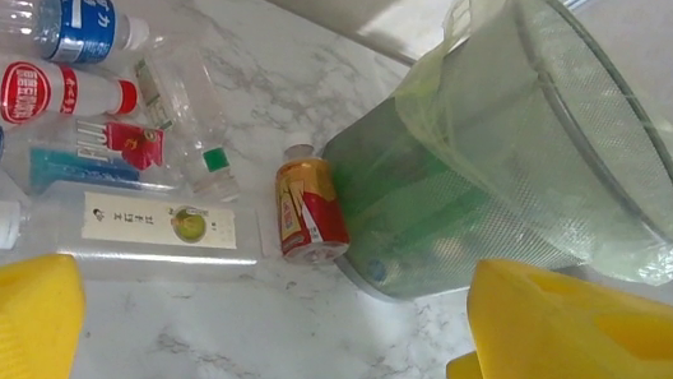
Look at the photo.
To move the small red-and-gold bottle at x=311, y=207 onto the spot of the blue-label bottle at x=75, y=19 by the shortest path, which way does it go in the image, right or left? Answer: left
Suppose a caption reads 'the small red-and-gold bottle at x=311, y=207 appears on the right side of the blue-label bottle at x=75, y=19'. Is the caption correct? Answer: yes
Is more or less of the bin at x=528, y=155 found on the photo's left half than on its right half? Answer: less
